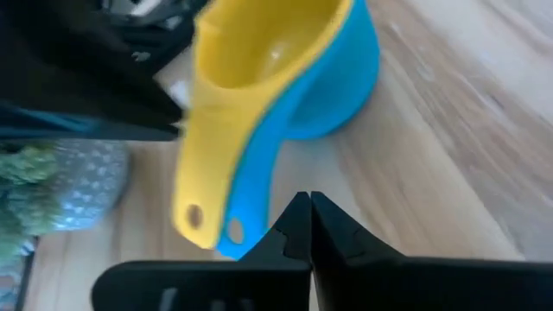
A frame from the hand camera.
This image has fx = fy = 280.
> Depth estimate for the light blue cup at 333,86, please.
roughly 12.2 centimetres
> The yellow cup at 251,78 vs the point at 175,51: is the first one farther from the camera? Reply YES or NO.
NO
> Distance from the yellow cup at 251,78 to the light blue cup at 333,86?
roughly 5.0 centimetres
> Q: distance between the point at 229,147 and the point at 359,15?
roughly 7.3 centimetres
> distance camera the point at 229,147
roughly 10.6 centimetres
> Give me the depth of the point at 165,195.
roughly 20.8 centimetres
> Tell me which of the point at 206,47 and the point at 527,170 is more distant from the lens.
the point at 206,47
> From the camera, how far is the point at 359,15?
roughly 11.0 centimetres
